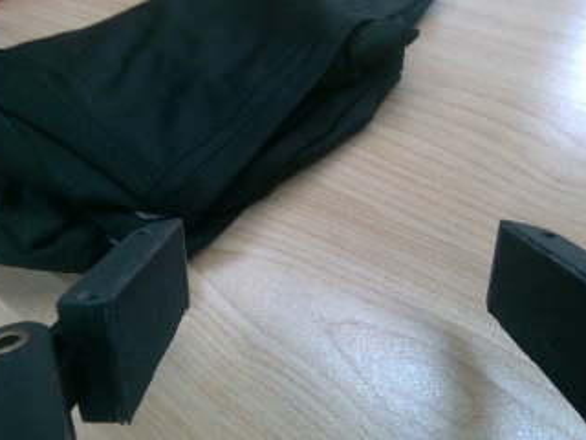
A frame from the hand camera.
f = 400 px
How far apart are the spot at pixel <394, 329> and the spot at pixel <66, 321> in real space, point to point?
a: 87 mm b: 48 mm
a
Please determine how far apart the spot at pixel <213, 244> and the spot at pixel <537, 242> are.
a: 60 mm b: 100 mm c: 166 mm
b
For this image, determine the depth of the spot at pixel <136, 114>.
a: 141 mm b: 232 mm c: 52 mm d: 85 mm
a
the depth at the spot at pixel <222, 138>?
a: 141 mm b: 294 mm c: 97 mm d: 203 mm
a
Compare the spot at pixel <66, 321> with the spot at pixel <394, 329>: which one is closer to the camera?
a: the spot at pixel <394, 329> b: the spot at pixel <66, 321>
b
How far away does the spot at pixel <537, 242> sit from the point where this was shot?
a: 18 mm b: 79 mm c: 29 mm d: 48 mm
b
